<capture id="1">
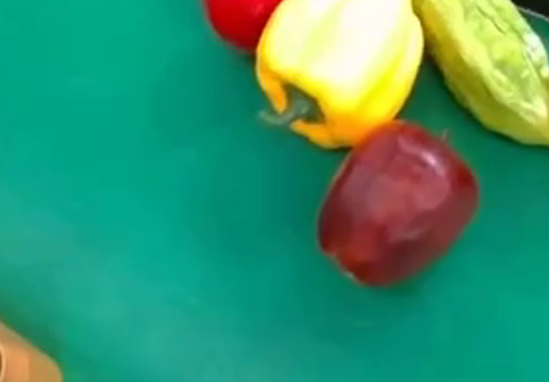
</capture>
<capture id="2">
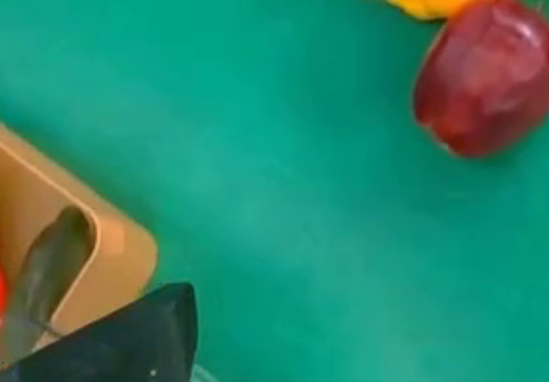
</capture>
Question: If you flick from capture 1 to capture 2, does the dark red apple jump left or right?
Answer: Right

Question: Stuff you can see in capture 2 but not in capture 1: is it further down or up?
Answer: Down

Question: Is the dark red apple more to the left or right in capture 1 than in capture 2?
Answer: Left

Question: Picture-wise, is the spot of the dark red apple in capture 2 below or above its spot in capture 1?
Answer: Above

